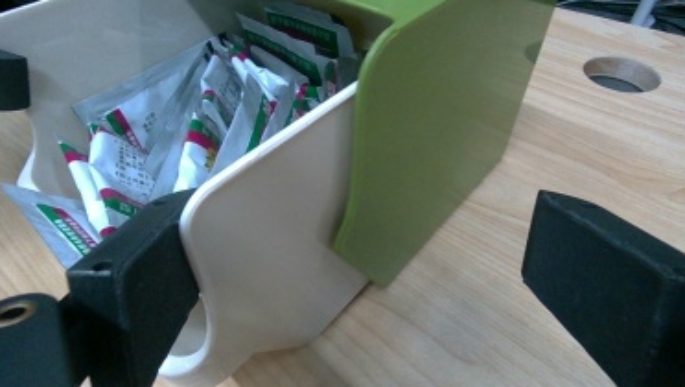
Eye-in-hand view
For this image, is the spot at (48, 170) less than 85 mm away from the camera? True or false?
False
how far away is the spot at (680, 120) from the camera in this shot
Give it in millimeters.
It's 266 mm away.
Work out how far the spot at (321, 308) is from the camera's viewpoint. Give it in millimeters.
161 mm from the camera.
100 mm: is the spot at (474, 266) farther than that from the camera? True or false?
True
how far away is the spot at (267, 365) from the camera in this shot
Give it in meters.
Its depth is about 0.169 m.
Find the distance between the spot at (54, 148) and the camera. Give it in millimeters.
167 mm, roughly.
